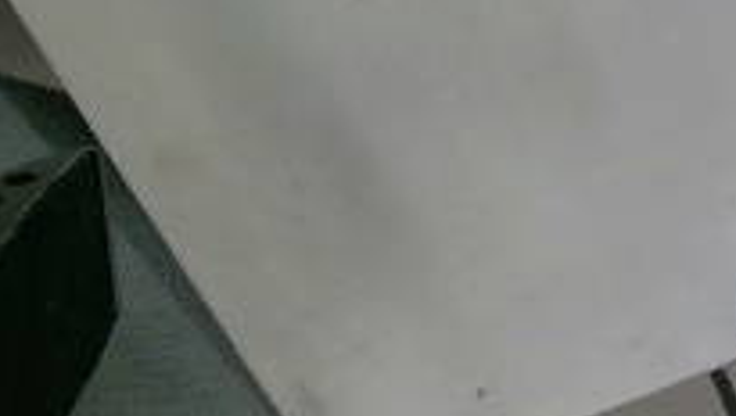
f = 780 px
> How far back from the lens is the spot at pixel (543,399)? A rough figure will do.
Roughly 18 cm from the viewpoint.
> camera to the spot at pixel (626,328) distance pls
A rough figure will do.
17 cm.
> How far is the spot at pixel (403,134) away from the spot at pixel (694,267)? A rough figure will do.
Around 7 cm.
